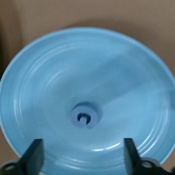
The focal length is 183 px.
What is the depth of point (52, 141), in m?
0.223
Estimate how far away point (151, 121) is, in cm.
20.3
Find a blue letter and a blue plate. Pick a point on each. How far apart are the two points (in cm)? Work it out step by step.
Blue letter: at (84, 115), depth: about 20.8 cm
Blue plate: at (132, 81), depth: about 19.1 cm
Difference in the image plane: about 6.4 cm
Depth difference = 20.8 - 19.1 = 1.7 cm
Straight-line distance = sqrt(difference in the image plane^2 + depth difference^2) = sqrt(6.4^2 + 1.7^2) = 6.6 cm
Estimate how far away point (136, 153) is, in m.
0.125
